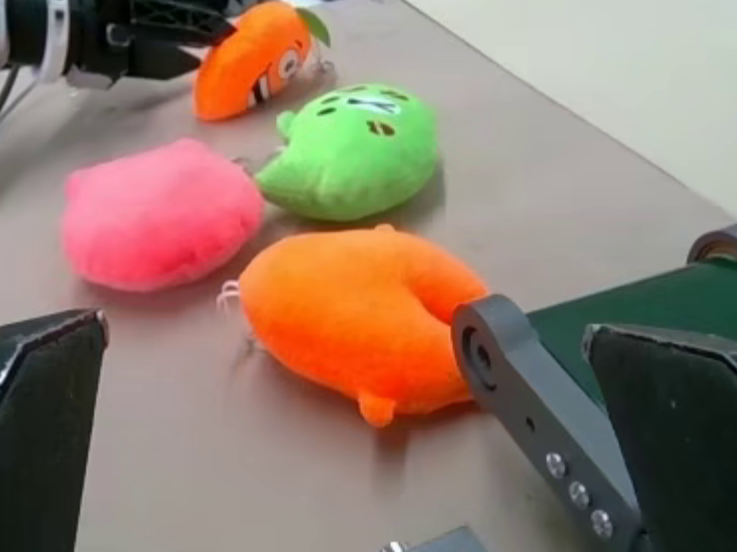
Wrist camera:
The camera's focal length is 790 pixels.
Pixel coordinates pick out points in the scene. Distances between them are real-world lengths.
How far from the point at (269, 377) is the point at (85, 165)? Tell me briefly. I get 220 mm.
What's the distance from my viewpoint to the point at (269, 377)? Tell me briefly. Estimated at 333 mm.
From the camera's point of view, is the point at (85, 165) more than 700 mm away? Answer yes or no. No.
